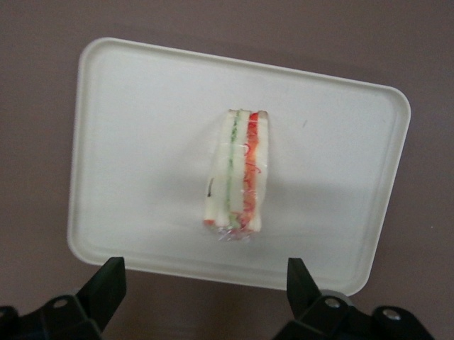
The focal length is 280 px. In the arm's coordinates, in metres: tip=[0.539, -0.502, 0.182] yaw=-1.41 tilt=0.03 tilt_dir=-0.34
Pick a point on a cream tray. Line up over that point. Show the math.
Cream tray: at (142, 142)
Where the gripper would land: (215, 203)
Gap right in the picture ≈ -0.084 m
Gap up in the picture ≈ 0.068 m
Picture right, in the arm's axes = (cos(yaw), sin(yaw)) = (cos(-1.41), sin(-1.41)) = (0.160, -0.987)
Picture up, in the arm's axes = (-sin(yaw), cos(yaw)) = (0.987, 0.160)
Move = gap right × picture right + gap up × picture up = -0.084 × (0.160, -0.987) + 0.068 × (0.987, 0.160) = (0.054, 0.094) m
New position = tip + move = (0.539, -0.502) + (0.054, 0.094) = (0.593, -0.408) m
Length of the move = √(0.054² + 0.094²) = 0.108 m
Lined up to begin with (within 0.02 m)? 0.108 ≥ 0.02, so no
